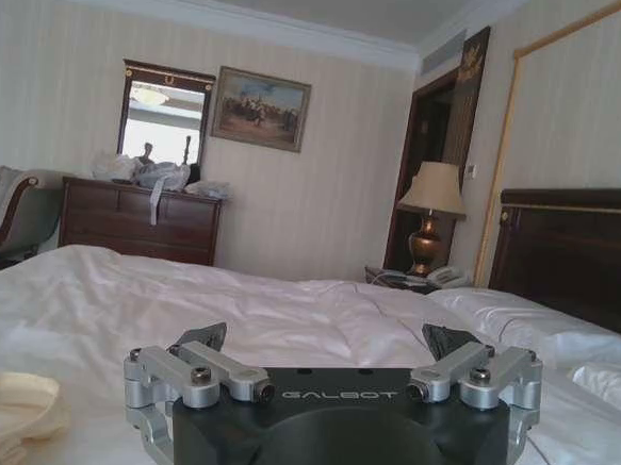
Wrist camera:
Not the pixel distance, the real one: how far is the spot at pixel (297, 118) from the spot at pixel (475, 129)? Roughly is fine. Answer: ~1.6 metres.
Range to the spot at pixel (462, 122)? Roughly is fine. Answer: ~2.9 metres.
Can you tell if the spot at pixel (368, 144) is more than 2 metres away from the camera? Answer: Yes.
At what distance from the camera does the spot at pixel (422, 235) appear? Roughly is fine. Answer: ~2.7 metres.
